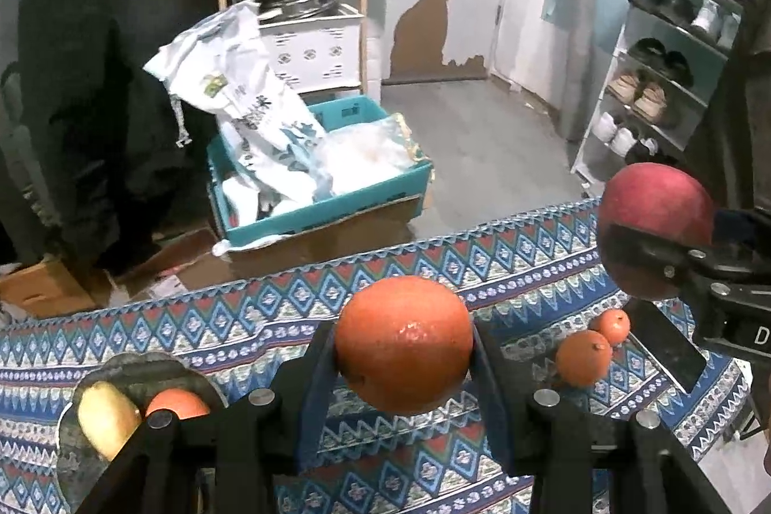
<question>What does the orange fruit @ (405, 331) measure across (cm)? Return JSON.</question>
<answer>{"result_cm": 4.2}</answer>
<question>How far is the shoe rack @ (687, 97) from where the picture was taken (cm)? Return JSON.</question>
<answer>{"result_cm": 74.3}</answer>
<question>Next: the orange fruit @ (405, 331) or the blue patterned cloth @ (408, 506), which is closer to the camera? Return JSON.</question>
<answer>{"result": "orange fruit"}</answer>
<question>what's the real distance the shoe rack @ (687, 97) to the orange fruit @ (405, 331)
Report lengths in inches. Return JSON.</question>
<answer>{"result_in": 45.9}</answer>
